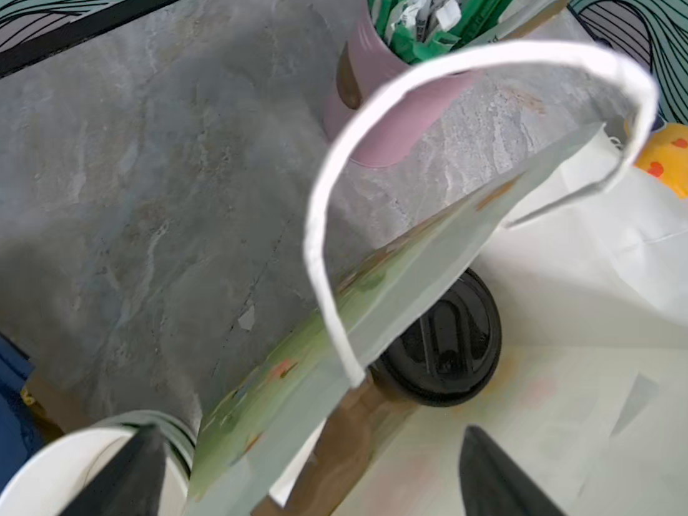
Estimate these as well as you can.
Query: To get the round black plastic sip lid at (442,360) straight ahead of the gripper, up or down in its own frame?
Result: Down
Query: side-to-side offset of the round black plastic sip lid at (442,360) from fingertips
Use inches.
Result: Right: 3.2 inches
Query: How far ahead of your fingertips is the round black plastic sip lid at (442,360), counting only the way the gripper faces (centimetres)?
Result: ~12.2 centimetres
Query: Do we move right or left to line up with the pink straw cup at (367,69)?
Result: Right
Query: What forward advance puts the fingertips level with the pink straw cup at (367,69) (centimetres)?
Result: ~27.3 centimetres
